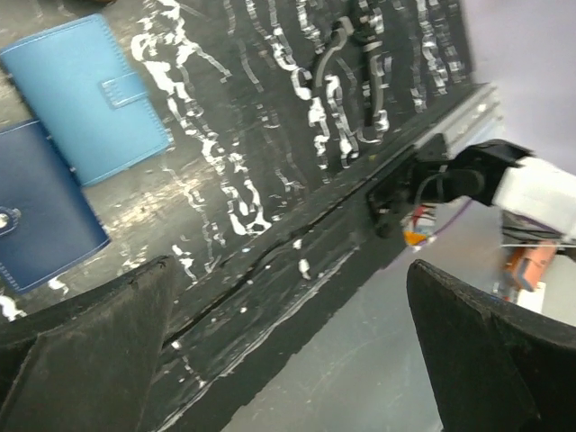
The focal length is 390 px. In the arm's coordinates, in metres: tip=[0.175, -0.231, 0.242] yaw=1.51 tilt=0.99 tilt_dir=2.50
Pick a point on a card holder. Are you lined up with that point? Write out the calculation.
Card holder: pixel (82, 87)
Spot straight below the gripper: (117, 219)
Offset right in the picture ~ -0.028 m
Offset up in the picture ~ 0.098 m
Picture right, in the arm's axes = (cos(yaw), sin(yaw)) = (cos(1.51), sin(1.51)) = (0.061, 0.998)
Picture up, in the arm's axes = (-sin(yaw), cos(yaw)) = (-0.998, 0.061)
Move = offset right * picture right + offset up * picture up = -0.028 * (0.061, 0.998) + 0.098 * (-0.998, 0.061) = (-0.100, -0.022) m
New position = tip + move = (0.175, -0.231) + (-0.100, -0.022) = (0.075, -0.253) m
Length of the move = sqrt((-0.100)**2 + (-0.022)**2) = 0.102 m
Lined up (within 0.02 m)? 0.102 >= 0.02, so no
